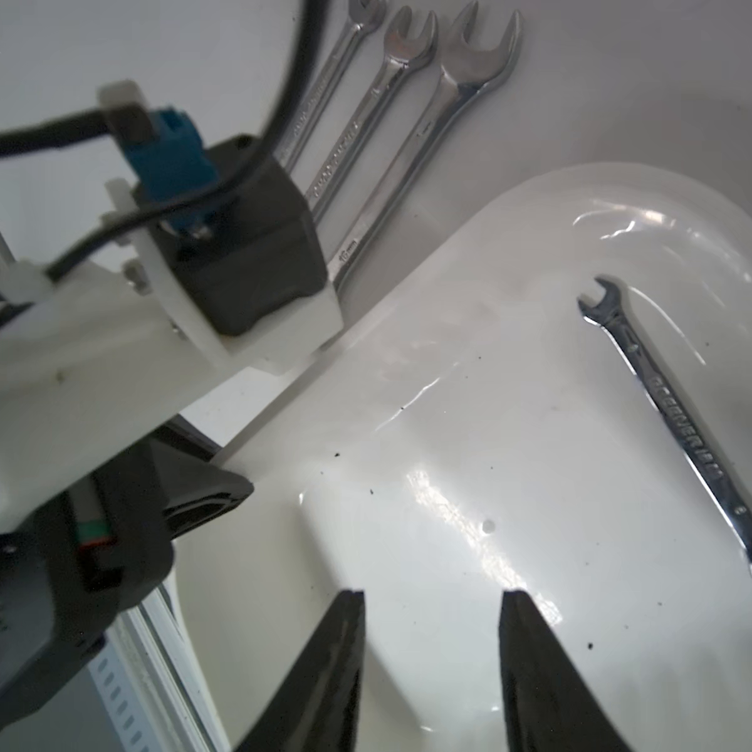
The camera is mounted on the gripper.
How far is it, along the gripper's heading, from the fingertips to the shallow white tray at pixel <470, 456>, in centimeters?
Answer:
9.2 cm
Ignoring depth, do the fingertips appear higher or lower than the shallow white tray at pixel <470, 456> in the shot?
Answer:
lower
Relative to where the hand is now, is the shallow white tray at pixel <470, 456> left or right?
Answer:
right
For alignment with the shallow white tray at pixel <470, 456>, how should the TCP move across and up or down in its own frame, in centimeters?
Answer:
2.2 cm to the right / 2.7 cm down
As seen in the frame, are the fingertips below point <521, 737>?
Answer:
no
